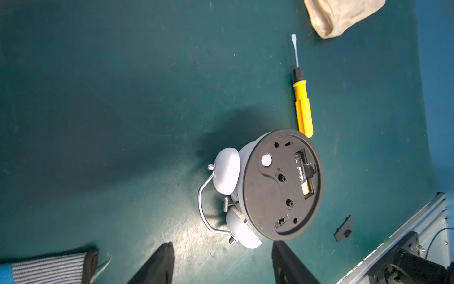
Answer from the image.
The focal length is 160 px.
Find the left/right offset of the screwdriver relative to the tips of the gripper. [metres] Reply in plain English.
Compared with the fingertips, the screwdriver sits off to the side by 0.118 m right.

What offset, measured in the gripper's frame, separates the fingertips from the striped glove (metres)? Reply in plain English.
The arm brings its fingertips to the striped glove by translating the gripper 0.153 m left, 0.057 m down and 0.018 m forward.

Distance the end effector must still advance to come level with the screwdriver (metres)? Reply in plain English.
Along the tool axis, the screwdriver sits beyond the tool tip by 0.176 m.

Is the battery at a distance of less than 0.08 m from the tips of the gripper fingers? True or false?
false

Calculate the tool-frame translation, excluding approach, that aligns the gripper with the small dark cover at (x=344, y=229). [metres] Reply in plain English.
To center the small dark cover at (x=344, y=229) on the tool axis, the gripper moves 0.223 m right and 0.165 m down.

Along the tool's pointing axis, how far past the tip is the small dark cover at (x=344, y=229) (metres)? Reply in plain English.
Projected onto the approach axis, the distance from the fingertips to the small dark cover comes to 0.140 m.

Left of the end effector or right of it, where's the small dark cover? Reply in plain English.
Compared with the jaws, the small dark cover is off to the right.

